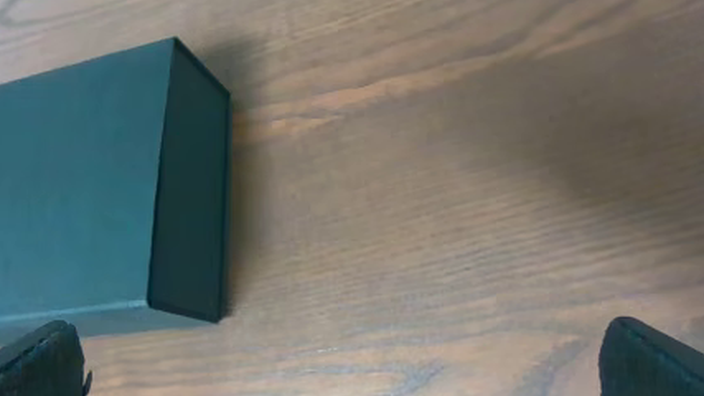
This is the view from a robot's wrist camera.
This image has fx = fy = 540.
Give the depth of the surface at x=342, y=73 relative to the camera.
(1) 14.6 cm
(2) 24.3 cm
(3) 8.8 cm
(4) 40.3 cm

4

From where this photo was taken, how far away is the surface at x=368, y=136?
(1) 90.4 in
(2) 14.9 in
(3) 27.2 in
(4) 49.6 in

2

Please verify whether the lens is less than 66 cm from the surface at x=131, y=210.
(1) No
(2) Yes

2

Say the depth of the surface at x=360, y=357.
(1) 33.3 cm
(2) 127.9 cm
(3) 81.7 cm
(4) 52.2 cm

1

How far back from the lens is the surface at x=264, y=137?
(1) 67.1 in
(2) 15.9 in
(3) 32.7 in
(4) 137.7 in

2

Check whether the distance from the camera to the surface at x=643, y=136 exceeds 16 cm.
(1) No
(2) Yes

2

